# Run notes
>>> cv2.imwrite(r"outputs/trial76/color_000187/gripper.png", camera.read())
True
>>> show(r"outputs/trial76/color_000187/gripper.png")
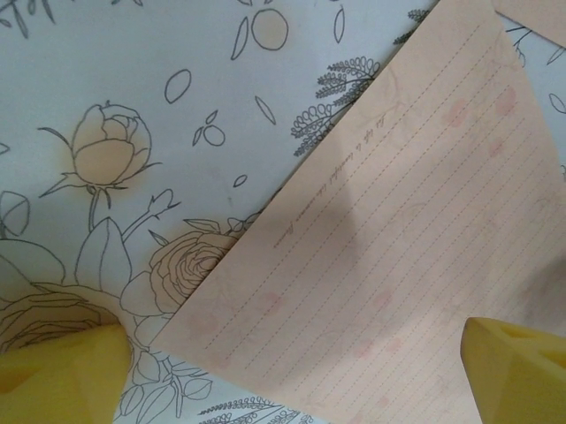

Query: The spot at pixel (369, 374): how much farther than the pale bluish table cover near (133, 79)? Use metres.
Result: 0.065
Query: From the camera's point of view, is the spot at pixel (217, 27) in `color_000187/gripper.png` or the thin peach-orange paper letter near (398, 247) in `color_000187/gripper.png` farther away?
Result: thin peach-orange paper letter near (398, 247) in `color_000187/gripper.png`
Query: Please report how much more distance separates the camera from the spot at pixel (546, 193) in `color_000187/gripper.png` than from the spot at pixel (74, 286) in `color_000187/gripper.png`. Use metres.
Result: 0.058
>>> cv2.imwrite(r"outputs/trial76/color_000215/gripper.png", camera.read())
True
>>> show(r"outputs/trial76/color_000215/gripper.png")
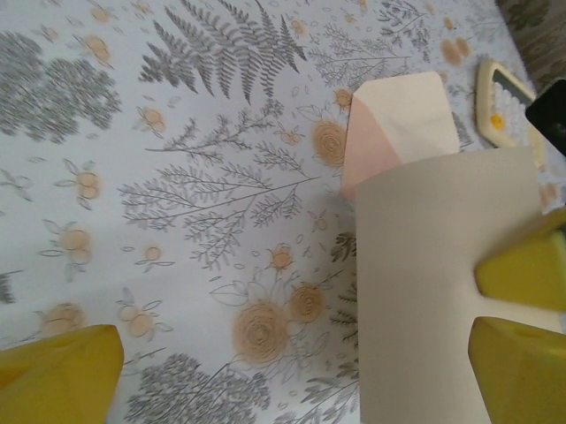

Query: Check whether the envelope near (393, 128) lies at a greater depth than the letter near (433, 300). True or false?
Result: True.
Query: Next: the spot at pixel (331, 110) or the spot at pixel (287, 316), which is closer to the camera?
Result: spot at pixel (287, 316)
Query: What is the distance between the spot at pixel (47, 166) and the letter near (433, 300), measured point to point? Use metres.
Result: 0.223
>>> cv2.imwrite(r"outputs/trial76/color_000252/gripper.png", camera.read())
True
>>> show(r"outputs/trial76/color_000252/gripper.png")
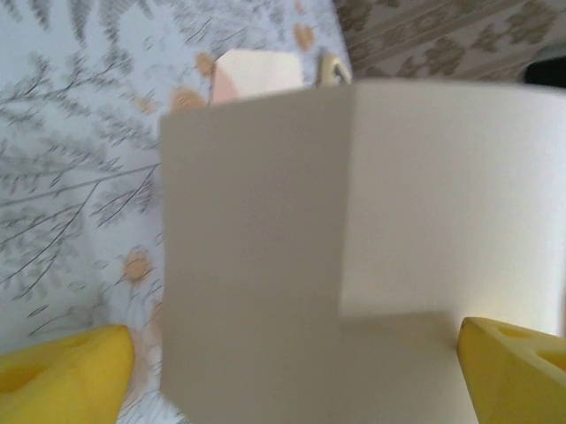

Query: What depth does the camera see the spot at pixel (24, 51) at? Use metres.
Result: 0.164
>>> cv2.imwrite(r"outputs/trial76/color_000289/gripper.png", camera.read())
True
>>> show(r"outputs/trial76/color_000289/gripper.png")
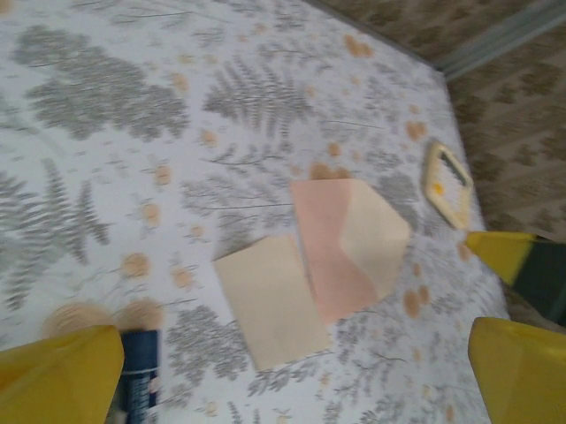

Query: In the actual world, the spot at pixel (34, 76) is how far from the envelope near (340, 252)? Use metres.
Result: 0.331
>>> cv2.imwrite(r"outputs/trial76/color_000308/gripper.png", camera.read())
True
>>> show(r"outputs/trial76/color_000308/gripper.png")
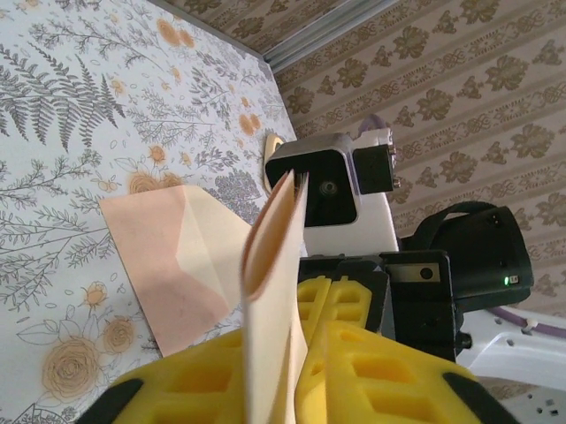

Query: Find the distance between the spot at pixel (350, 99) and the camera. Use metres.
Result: 0.792
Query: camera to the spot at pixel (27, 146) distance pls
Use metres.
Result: 0.269
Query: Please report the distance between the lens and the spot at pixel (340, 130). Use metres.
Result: 0.810
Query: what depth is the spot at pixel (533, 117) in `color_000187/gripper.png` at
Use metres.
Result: 0.125
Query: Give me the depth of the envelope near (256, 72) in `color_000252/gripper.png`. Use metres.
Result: 0.339
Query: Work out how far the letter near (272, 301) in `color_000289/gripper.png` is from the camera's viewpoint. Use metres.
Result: 0.316
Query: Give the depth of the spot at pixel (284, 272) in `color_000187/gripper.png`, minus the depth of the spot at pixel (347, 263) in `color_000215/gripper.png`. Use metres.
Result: -0.178
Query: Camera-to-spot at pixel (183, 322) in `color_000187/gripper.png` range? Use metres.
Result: 0.099
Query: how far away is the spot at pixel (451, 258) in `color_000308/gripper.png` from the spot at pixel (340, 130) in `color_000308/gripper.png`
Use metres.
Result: 0.628
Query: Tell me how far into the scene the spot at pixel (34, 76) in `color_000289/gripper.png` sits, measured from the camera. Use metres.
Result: 0.244
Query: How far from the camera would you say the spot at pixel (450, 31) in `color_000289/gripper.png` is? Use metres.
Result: 0.707
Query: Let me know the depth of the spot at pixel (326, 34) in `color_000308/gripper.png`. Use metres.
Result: 0.781
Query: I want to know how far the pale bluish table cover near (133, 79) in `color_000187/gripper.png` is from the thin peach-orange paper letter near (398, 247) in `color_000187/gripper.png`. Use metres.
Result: 0.096
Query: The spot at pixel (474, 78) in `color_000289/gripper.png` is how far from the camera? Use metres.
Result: 0.790
